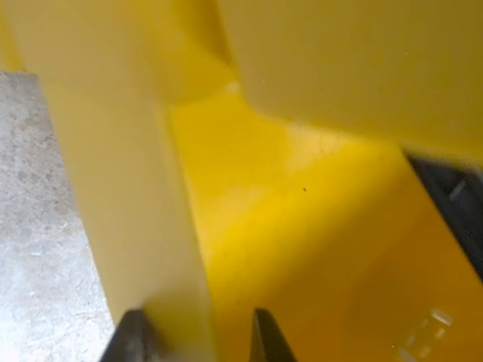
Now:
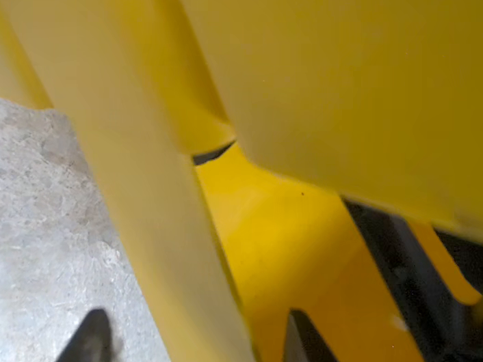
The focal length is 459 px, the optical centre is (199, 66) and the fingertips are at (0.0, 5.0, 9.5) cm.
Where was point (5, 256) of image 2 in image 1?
[24, 263]
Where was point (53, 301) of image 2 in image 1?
[72, 309]
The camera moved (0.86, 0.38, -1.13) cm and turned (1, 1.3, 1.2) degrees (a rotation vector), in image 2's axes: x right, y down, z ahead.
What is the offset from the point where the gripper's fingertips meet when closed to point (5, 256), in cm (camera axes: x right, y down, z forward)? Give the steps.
Match in image 1: (24, 263)
Lens distortion: small
Without the rotation = (24, 263) rotated by (-1, -1.3, -1.2) degrees = (15, 278)
Disparity in y = 278 - 256 = 22 px
Pixels from centre = 278 - 66 = 212 px
Depth = (focal length · move down - pixels from centre · move ahead) / disparity = (459 · 0.38 - 212 · (-1.13)) / 22 = (174.42 - (-239.56)) / 22 = 413.98 / 22 = 18.8 cm
Right of the camera ≈ -7.9 cm
Down from the camera ≈ 7.3 cm
Offset = (right, down, depth) - fingertips = (-7.9, 7.3, 18.8) - (0.0, 5.0, 9.5) = (-7.9, 2.3, 9.3) cm
Between the fingers? no
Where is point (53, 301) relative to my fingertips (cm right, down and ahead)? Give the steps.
Match in image 1: (72, 309)
Lens distortion: small
Without the rotation = (72, 309) rotated by (-1, -1.3, -1.2) degrees = (65, 324)
Disparity in y = 324 - 301 = 23 px
Pixels from centre = 324 - 66 = 258 px
Depth = (focal length · move down - pixels from centre · move ahead) / disparity = (459 · 0.38 - 258 · (-1.13)) / 23 = (174.42 - (-291.54)) / 23 = 465.96 / 23 = 20.3 cm
Right of the camera ≈ -6.5 cm
Down from the camera ≈ 9.8 cm
Offset = (right, down, depth) - fingertips = (-6.5, 9.8, 20.3) - (0.0, 5.0, 9.5) = (-6.5, 4.8, 10.8) cm
Between the fingers? no
